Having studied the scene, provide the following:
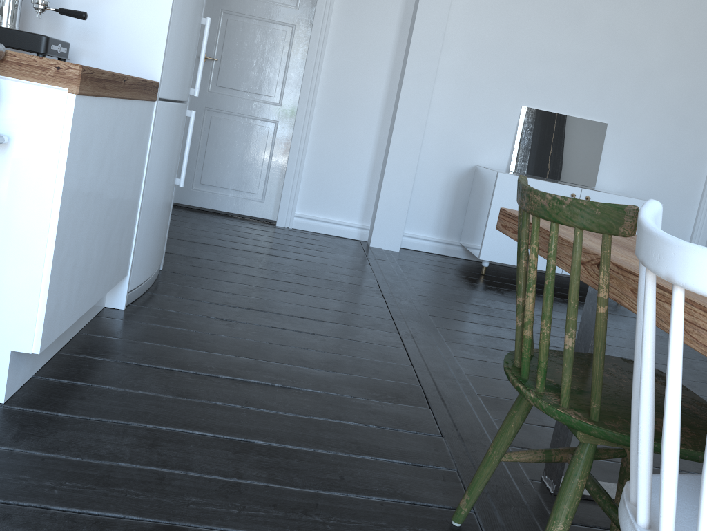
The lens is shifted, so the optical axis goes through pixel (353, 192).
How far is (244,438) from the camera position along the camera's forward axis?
1.61 m

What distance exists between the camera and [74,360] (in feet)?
6.08

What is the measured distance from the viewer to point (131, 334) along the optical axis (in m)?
2.12

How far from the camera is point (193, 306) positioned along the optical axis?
2.52 m

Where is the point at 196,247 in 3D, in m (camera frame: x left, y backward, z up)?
(0.91, -3.50, -0.31)

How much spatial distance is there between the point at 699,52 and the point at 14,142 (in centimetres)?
484

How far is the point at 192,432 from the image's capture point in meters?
1.59

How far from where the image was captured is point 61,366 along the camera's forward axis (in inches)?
71.0

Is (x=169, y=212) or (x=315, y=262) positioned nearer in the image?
(x=169, y=212)

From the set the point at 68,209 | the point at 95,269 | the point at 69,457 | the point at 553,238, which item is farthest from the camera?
the point at 95,269

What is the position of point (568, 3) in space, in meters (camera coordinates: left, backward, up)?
(-1.61, -4.56, 1.42)

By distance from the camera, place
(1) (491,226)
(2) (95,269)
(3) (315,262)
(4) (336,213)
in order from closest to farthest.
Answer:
(2) (95,269) < (3) (315,262) < (1) (491,226) < (4) (336,213)

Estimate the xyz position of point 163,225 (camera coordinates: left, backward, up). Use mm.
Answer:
(835, -2680, -144)

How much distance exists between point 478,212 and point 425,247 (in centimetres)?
53

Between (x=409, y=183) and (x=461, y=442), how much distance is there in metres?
2.76

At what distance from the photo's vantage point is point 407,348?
252 cm

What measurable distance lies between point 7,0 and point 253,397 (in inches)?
56.7

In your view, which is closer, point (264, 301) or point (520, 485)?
point (520, 485)

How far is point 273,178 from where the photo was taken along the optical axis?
4615mm

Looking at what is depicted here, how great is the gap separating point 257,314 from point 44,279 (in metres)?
1.15

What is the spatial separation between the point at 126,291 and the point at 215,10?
2711mm

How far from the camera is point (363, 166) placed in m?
4.60

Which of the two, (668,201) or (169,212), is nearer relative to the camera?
(169,212)
